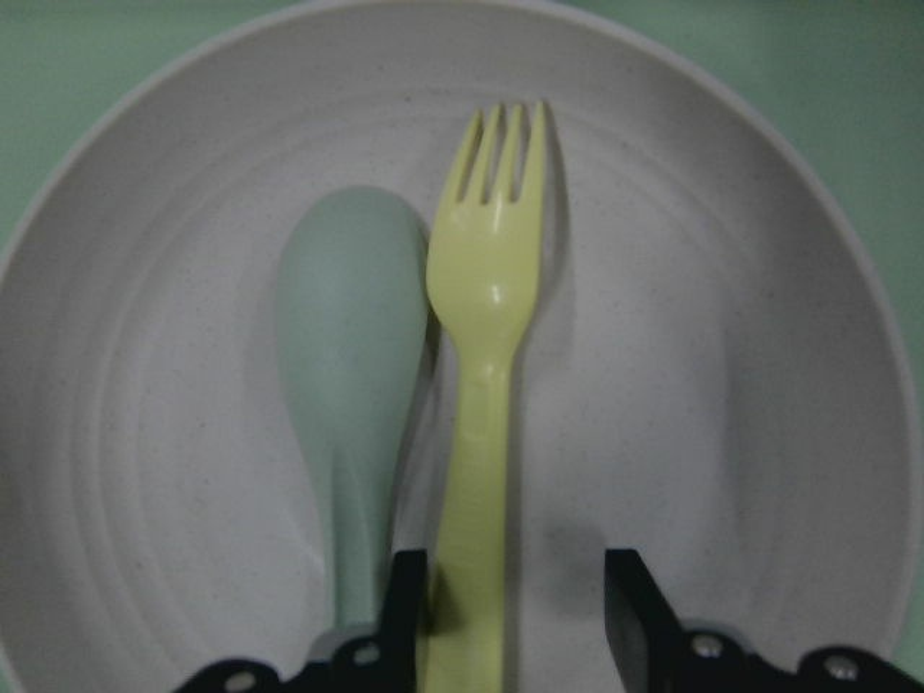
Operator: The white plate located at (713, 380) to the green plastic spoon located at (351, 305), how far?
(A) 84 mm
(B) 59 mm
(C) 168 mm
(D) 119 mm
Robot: (A) 84 mm
